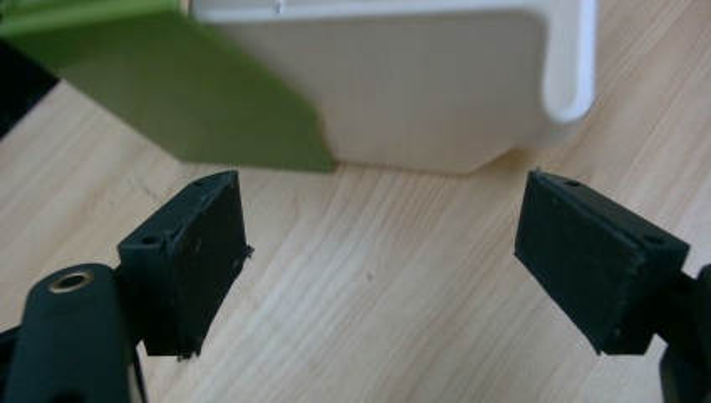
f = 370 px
How much further from the lens than the spot at pixel (252,68) is the green box wall near (183,93)? Measure in mm. 28 millimeters.
What depth does the camera see the spot at pixel (621,128) at? Measure in mm. 186 millimeters.
From where this photo was taken, how far away is the spot at pixel (133,197)? Measure in mm. 276 millimeters.
In terms of distance from the camera, does the spot at pixel (5,178) exceed the spot at pixel (465,178)? Yes.
